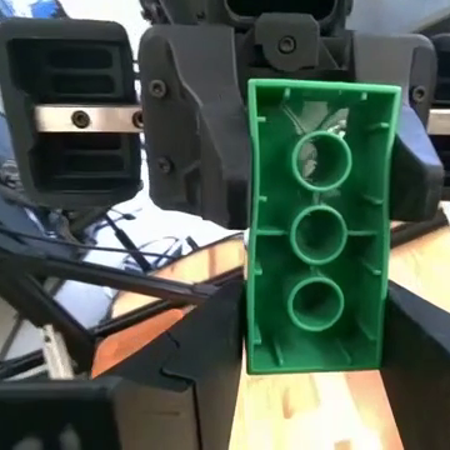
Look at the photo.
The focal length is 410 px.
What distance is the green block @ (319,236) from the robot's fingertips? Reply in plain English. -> The distance separating the green block @ (319,236) from the fingertips is 2cm.
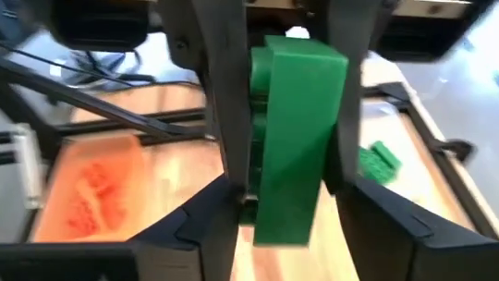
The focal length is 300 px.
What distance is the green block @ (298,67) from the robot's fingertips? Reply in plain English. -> The distance separating the green block @ (298,67) from the fingertips is 4cm.
